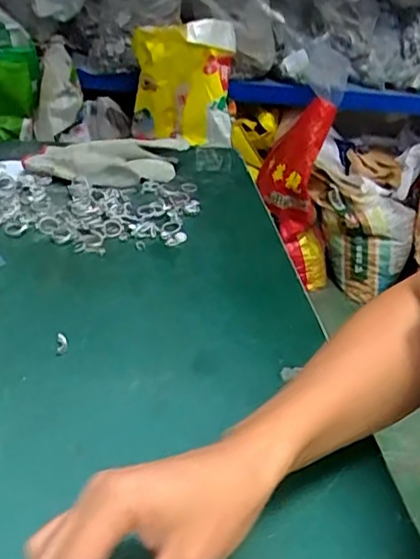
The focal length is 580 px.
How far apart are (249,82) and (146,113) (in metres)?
0.355

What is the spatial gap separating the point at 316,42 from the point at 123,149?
4.076 feet

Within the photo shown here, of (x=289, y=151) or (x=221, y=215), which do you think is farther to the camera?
(x=289, y=151)

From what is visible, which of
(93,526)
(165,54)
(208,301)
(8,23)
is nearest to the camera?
(93,526)

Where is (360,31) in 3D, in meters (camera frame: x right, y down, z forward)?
(0.463, -0.766, 1.834)

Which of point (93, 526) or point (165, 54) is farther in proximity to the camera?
point (165, 54)

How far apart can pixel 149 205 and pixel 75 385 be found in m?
0.299

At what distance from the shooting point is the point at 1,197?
2.149ft

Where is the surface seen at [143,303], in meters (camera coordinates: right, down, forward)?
(-0.061, 0.022, 0.532)

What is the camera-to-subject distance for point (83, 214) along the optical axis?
0.639 meters

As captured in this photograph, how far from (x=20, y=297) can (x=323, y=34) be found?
1561 mm

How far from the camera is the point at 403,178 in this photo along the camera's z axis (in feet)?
6.680

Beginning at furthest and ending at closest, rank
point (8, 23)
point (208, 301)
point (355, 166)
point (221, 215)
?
1. point (355, 166)
2. point (8, 23)
3. point (221, 215)
4. point (208, 301)

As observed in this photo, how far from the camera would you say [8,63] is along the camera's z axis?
1501 mm

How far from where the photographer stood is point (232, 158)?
2.655ft

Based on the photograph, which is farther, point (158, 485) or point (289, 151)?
point (289, 151)

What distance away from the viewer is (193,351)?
48.2 centimetres

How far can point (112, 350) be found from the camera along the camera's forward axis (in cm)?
47.2

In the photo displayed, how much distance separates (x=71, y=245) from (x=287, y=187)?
124.1cm

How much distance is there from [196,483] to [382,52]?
1.954m

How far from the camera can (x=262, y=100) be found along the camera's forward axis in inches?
73.99

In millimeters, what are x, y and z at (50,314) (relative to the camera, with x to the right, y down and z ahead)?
(-136, 30, 491)

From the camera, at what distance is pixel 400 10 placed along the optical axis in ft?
6.703
